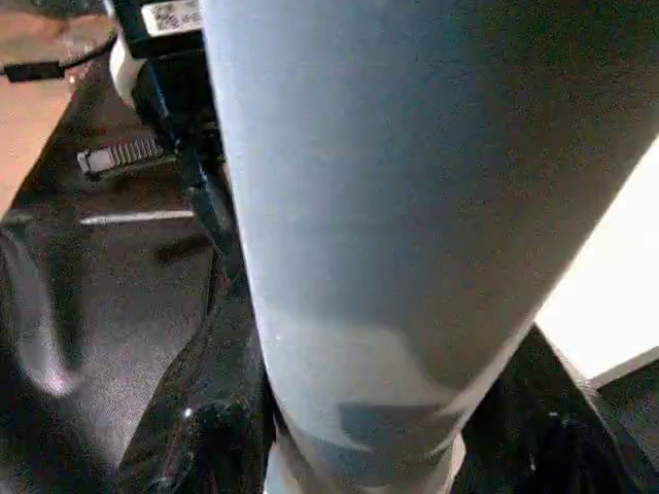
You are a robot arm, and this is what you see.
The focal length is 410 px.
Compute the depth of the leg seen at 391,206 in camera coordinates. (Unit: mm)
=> 45
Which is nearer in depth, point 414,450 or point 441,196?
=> point 441,196
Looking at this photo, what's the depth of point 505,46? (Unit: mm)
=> 36
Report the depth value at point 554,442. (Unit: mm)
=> 63
